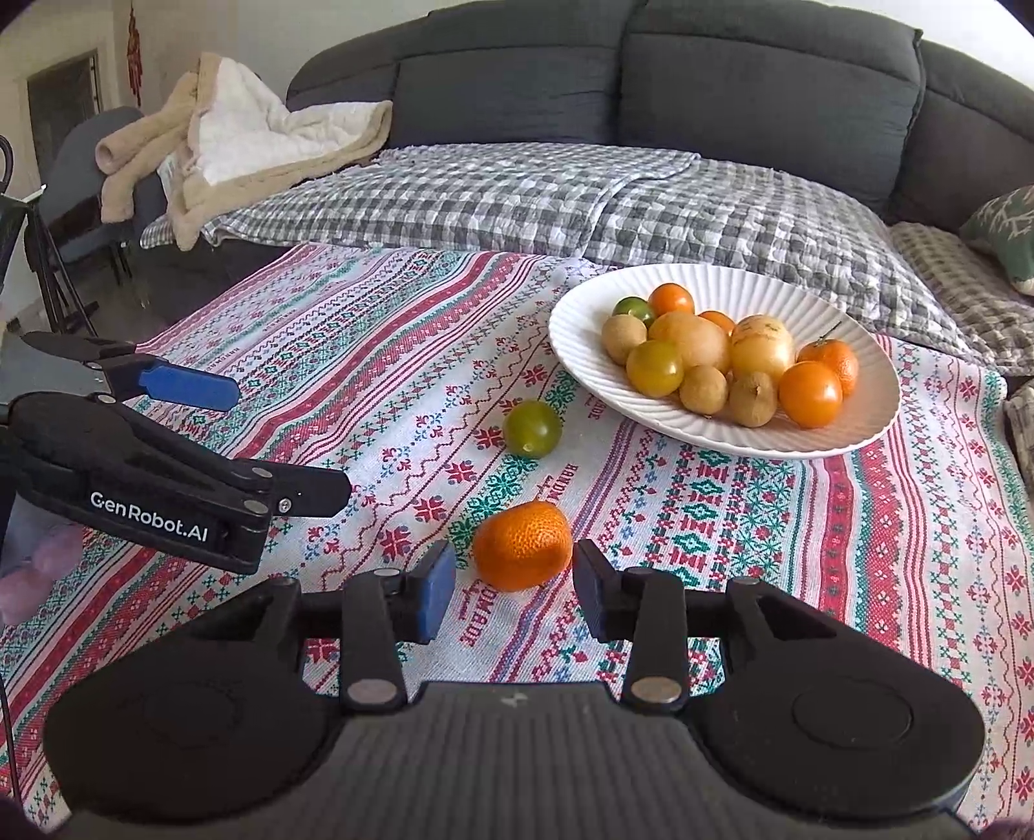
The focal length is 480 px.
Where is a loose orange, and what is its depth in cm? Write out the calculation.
Pixel: (524, 546)
Endpoints: (474, 563), (571, 531)
Size in pixels = √((571 - 474)² + (563 - 531)²) = 102 px
True size ≈ 3.7 cm
Depth = focal length · true size / size in pixels = 480 · 3.7 / 102 = 17.4 cm
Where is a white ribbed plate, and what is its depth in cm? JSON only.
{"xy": [860, 414], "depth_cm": 19.8}
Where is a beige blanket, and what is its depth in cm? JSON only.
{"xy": [246, 143], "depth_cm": 90.8}
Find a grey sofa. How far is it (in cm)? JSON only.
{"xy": [711, 72], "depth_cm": 62.2}
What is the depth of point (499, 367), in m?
0.30
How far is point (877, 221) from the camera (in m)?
0.53
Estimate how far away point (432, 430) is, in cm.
25.8
